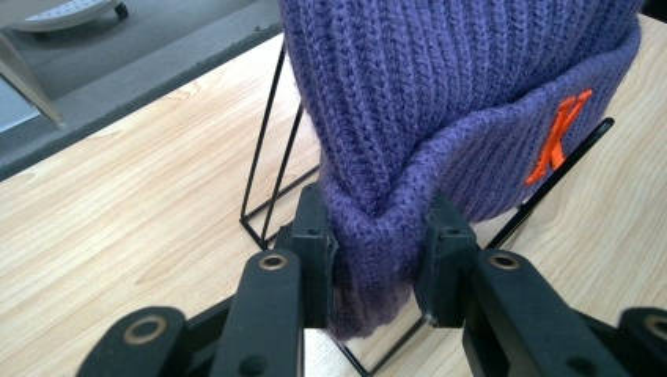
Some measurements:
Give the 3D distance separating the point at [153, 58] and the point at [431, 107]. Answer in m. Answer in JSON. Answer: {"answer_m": 1.519}
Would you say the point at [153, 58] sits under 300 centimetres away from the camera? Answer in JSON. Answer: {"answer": true}
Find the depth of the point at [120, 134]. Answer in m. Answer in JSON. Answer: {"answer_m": 0.350}
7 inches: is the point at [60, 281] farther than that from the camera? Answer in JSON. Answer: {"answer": true}
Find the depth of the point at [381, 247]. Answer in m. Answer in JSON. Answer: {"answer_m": 0.075}
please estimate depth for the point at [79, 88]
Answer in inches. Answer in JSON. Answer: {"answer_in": 48.9}
